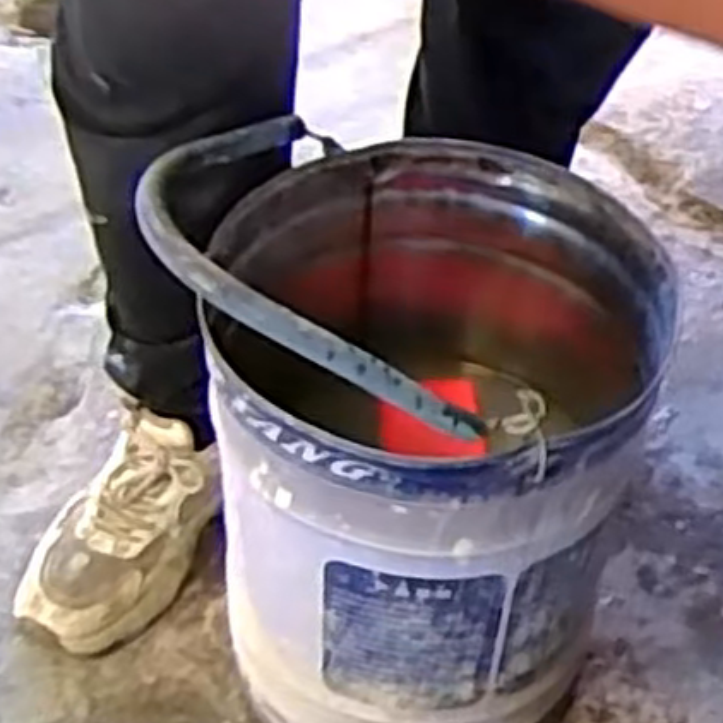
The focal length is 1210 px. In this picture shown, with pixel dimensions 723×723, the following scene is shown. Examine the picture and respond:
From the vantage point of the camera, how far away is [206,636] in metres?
0.901

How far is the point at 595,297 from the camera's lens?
0.793 metres

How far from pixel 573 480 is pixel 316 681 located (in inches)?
9.11

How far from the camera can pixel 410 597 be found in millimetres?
660

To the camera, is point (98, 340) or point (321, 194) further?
point (98, 340)

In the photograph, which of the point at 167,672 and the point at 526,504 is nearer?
the point at 526,504

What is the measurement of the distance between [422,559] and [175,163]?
24.1 centimetres

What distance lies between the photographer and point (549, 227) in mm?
751

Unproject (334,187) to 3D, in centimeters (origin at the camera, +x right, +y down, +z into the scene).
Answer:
(-1.7, -11.1, 78.2)

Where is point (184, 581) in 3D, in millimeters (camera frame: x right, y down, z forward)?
(-135, 169, 919)

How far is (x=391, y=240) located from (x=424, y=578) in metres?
0.261

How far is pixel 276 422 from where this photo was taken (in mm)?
600

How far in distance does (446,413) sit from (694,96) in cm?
98.5

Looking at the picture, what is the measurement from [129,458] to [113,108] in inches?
12.70

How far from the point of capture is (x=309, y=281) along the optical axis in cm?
81.9

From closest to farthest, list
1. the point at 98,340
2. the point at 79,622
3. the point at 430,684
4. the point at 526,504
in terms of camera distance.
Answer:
the point at 526,504
the point at 430,684
the point at 79,622
the point at 98,340

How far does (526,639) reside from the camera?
716 mm

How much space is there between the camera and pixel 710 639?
0.917 metres

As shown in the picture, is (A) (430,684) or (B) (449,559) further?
(A) (430,684)

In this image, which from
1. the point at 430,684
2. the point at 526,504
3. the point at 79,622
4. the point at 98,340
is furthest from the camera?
the point at 98,340

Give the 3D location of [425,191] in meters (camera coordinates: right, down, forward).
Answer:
(0.043, -0.111, 0.800)

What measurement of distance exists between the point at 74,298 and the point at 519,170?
1.841 ft

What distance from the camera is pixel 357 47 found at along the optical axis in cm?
156.8
